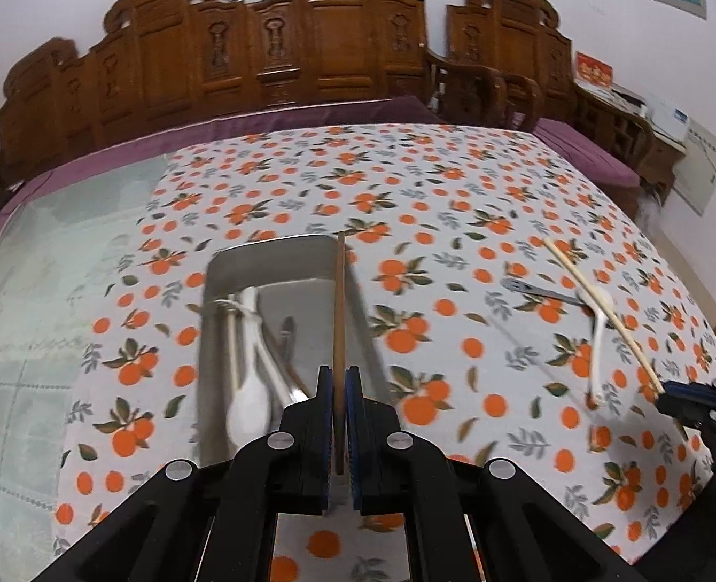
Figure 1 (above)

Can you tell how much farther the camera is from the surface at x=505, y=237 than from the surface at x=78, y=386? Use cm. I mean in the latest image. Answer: 16.4
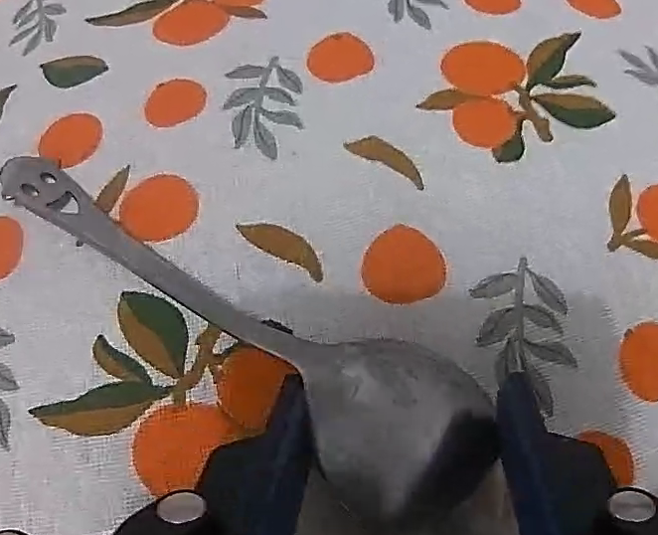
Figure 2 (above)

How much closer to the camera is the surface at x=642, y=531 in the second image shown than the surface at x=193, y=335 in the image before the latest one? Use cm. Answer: 20.8
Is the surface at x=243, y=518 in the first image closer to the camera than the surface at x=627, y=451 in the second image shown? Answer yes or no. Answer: yes
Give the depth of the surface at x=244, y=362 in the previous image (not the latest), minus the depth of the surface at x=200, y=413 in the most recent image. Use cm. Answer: 12.3
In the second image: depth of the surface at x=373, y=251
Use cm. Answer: 15.1
